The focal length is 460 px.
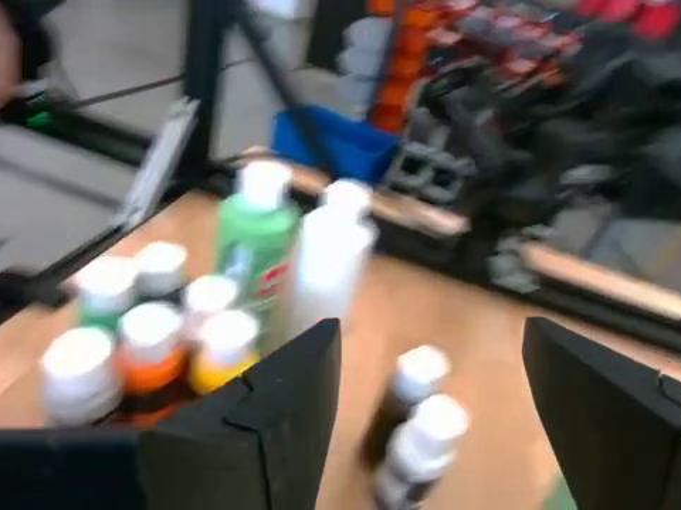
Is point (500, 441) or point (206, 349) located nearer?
point (206, 349)

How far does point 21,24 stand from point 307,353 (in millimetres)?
643

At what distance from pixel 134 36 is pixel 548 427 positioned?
3988mm

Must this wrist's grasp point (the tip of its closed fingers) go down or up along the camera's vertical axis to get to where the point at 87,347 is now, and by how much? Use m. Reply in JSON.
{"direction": "down", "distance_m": 0.026}

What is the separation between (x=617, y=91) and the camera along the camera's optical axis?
1.190ft

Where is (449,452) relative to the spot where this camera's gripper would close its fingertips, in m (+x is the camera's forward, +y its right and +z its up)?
(0.144, 0.039, -0.091)

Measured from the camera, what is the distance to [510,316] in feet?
1.705

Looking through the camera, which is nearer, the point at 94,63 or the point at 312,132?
the point at 312,132

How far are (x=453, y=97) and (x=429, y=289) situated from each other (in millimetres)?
284

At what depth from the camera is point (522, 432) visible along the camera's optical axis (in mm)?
380

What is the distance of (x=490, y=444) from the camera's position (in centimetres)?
36.4

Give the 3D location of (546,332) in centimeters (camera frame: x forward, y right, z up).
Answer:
(9.1, 4.3, -1.6)

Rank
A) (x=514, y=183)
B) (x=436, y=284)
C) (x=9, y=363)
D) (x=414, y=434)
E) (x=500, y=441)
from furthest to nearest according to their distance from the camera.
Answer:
(x=436, y=284)
(x=514, y=183)
(x=500, y=441)
(x=9, y=363)
(x=414, y=434)

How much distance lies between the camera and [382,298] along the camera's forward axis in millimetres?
493

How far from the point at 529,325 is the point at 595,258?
2636mm

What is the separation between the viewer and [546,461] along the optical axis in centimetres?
36.1

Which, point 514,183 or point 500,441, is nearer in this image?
point 500,441

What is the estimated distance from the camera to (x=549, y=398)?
0.089 meters

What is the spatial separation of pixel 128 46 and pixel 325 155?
10.772 feet

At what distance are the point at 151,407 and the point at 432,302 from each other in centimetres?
31.6

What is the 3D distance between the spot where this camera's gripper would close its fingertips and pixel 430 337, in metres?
0.363

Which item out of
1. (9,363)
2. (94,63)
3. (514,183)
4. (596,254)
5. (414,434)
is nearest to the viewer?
(414,434)

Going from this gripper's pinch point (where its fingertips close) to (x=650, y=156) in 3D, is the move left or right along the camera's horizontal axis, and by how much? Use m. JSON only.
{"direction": "right", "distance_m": 0.201}

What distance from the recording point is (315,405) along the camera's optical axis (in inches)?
3.31

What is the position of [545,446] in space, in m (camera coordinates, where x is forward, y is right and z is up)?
(0.373, 0.174, -0.163)

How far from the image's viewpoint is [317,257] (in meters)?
0.311

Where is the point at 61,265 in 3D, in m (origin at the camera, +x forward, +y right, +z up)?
(0.417, -0.235, -0.009)
